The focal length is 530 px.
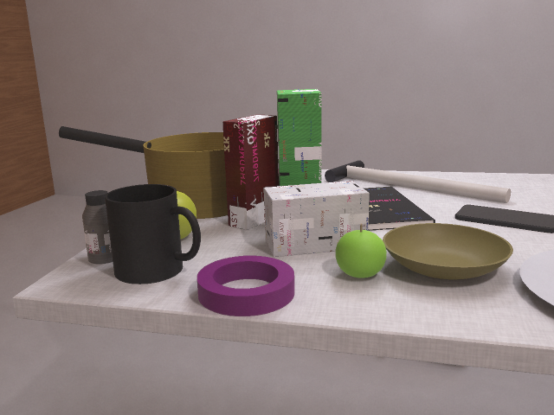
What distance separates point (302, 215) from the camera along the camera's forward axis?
71.3cm

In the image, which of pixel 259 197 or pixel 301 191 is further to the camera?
pixel 259 197

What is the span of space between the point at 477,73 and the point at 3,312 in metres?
2.437

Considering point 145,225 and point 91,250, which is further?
point 91,250

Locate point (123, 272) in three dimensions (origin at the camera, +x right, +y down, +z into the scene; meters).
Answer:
(-0.190, 0.081, 0.651)

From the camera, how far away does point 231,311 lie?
56.7 cm

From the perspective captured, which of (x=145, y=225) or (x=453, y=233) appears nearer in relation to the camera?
(x=145, y=225)

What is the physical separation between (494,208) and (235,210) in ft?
1.369

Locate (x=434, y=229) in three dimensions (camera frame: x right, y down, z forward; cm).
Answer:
(21.4, 3.0, 73.7)

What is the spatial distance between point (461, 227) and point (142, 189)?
430mm

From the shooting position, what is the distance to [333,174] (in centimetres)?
108.7

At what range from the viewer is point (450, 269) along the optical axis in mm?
602

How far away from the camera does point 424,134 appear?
286.2 cm

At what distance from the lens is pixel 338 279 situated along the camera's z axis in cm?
65.1

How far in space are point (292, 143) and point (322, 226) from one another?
0.573 ft

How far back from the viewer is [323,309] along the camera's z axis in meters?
0.580

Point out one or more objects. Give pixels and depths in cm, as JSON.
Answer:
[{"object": "bowl", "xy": [447, 250], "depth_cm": 71.7}, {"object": "box", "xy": [312, 216], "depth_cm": 71.7}]

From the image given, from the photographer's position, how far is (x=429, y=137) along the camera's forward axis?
285.9 centimetres
